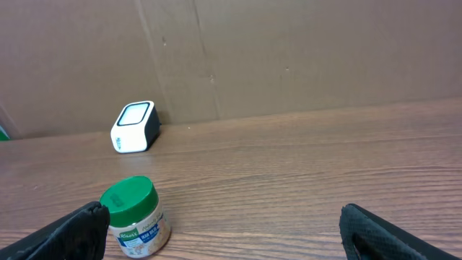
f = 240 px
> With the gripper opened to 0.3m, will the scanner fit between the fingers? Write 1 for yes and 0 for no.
1
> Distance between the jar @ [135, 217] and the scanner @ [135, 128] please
about 0.320m
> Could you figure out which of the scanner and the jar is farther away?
the scanner
